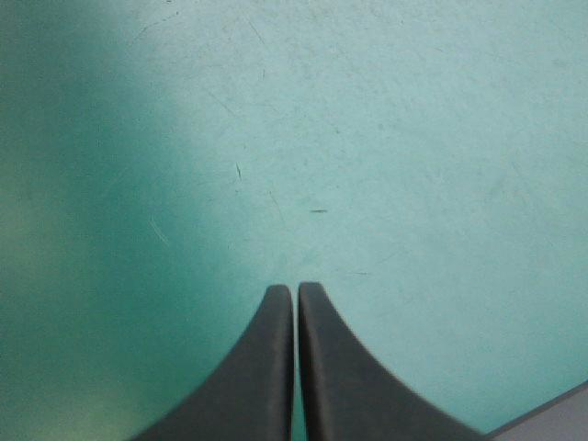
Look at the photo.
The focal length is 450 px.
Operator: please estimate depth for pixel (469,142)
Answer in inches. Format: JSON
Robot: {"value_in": 10.0}
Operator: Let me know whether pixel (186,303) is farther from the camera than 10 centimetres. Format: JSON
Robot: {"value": true}
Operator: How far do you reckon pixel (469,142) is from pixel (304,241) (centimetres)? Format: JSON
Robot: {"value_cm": 10.9}
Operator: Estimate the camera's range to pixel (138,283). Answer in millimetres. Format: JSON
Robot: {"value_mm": 224}
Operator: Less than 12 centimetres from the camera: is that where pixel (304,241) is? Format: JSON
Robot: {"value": false}
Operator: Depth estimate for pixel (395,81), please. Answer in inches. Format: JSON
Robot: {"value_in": 10.7}
